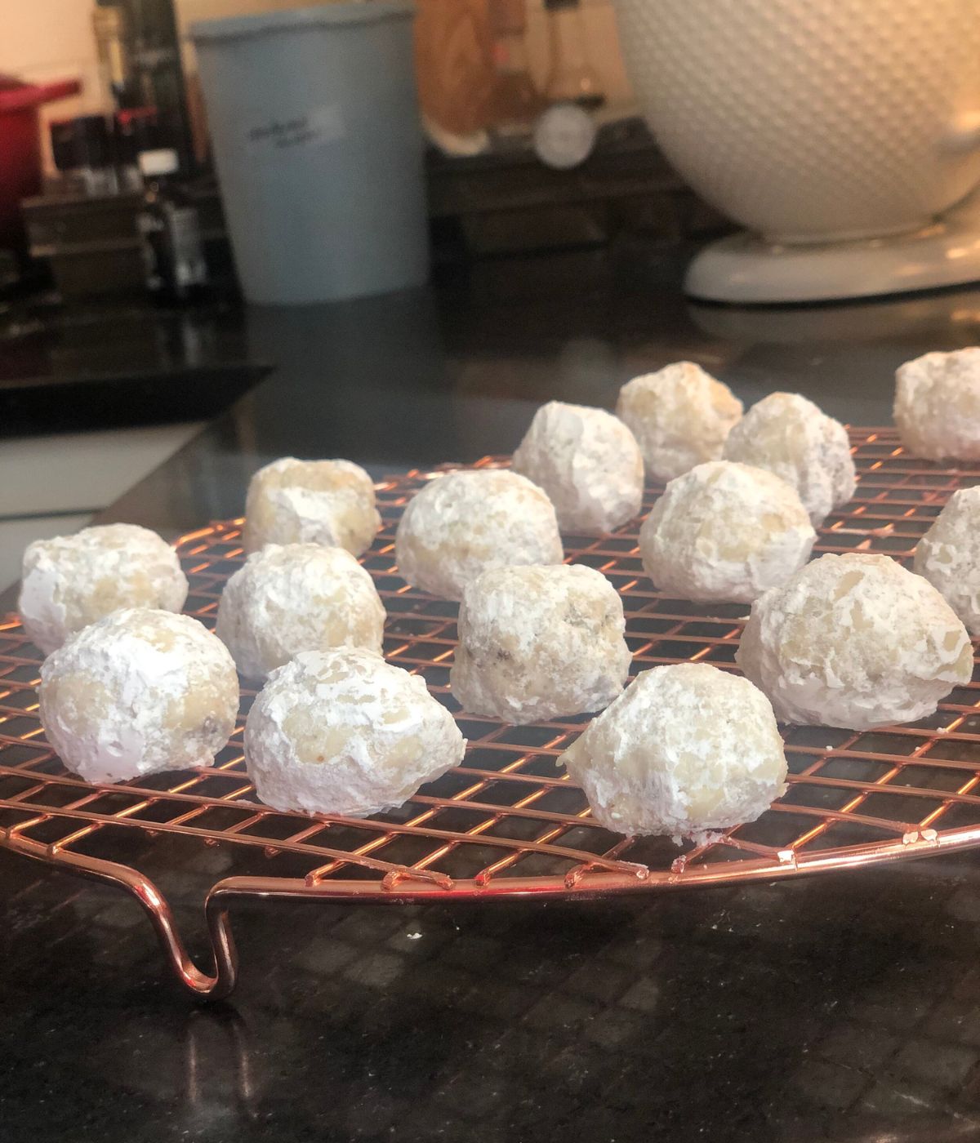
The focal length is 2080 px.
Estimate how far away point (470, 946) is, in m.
0.336
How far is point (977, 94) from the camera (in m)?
0.533
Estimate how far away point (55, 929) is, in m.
0.347
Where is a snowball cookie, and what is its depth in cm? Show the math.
Position in the image: (854, 643)
Opposite edges: (740, 643), (971, 648)
Span in pixels = √((971 − 740)² + (648 − 643)²) = 231 px
Physical span ≈ 4.1 cm
Distance = focal length × physical span / span in pixels = 2080 × 4.1 / 231 = 36.9 cm
